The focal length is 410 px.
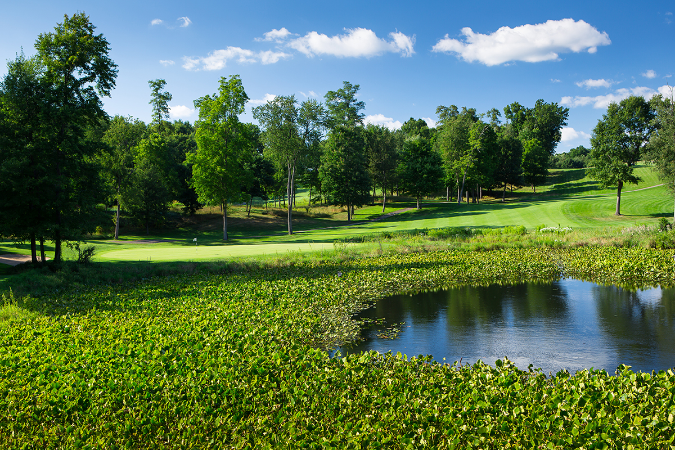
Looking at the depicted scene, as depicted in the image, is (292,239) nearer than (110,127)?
Yes

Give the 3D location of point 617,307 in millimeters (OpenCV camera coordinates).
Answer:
(9185, 2723, 13328)

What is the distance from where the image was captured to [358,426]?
541 centimetres

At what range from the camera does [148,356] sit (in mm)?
7926

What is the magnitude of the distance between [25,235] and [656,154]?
4484 cm

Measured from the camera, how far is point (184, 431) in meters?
5.56

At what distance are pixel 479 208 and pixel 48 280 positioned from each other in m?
45.5

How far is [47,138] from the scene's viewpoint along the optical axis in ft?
63.0

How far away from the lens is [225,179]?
1622 inches

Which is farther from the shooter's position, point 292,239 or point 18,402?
point 292,239

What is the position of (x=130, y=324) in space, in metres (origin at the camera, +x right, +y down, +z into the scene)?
(-5.30, 2.56, 10.41)

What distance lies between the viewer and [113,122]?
48.0 metres

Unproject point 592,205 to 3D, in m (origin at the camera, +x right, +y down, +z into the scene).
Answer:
(26.70, -2.09, 42.59)

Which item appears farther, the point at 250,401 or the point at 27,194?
the point at 27,194

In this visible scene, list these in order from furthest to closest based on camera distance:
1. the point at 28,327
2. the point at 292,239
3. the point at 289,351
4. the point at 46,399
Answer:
the point at 292,239, the point at 28,327, the point at 289,351, the point at 46,399

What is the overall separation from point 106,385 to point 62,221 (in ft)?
53.6

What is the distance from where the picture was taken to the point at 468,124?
68000 millimetres

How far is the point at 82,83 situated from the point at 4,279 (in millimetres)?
10837

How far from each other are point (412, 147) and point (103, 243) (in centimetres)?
4452

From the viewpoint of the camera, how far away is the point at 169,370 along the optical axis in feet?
24.0

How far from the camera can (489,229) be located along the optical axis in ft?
97.9

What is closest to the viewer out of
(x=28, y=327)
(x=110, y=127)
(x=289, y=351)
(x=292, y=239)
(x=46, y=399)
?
(x=46, y=399)

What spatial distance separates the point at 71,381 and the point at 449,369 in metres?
6.58
